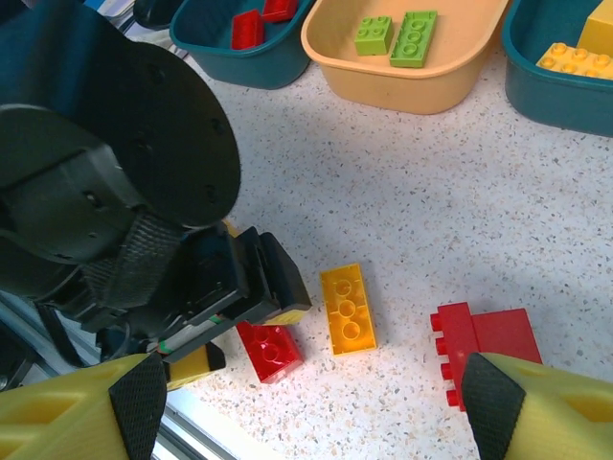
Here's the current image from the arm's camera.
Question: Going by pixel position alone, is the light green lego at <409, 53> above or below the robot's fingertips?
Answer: Above

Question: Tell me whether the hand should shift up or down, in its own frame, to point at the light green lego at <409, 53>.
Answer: Up

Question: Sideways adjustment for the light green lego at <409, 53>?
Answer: Right 9.4 cm

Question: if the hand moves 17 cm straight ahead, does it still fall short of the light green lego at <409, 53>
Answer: Yes

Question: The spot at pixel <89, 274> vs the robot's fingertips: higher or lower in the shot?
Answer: Higher

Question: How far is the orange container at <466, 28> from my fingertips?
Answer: 38.8 cm

